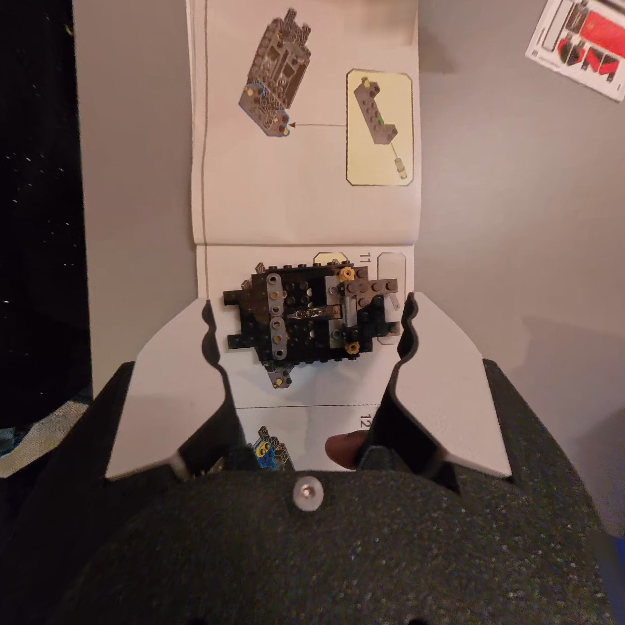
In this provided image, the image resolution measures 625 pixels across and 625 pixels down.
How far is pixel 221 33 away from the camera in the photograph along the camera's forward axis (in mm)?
149

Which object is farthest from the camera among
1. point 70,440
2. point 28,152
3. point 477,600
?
point 28,152

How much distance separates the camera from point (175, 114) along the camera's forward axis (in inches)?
5.94

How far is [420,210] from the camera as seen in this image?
0.156 metres

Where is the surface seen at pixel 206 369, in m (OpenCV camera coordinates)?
(-0.033, 0.018, 0.082)

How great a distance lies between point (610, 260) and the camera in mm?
162

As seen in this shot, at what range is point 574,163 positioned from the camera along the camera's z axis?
0.160 m

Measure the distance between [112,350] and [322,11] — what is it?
0.756ft

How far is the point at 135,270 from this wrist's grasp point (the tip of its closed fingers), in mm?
103

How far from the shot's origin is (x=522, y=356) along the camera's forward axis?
0.162 meters

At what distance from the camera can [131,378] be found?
79 mm

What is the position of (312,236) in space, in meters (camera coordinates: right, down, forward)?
(0.000, -0.045, 0.153)

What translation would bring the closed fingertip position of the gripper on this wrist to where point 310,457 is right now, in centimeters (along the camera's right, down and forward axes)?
(0.0, 9.6, 1.3)

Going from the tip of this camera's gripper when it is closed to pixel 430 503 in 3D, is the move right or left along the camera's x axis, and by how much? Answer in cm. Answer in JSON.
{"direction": "right", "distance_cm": 2.3}

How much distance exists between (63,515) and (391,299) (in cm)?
15.0

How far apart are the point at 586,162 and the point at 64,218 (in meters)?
0.317

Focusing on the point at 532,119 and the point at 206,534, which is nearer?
the point at 206,534

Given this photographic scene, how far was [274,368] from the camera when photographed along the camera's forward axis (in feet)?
0.499

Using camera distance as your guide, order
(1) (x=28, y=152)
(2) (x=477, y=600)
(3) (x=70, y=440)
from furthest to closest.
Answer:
1. (1) (x=28, y=152)
2. (3) (x=70, y=440)
3. (2) (x=477, y=600)

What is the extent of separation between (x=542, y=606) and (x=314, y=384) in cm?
12.3

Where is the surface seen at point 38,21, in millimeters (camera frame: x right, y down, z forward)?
(-152, -162, 146)

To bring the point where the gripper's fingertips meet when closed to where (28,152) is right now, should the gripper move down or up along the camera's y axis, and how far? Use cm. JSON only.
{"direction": "up", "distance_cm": 8.0}

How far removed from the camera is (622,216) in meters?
0.161

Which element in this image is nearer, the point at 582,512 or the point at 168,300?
the point at 582,512

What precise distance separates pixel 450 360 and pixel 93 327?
0.184m

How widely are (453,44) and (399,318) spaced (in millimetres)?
165

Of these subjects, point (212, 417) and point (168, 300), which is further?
point (168, 300)
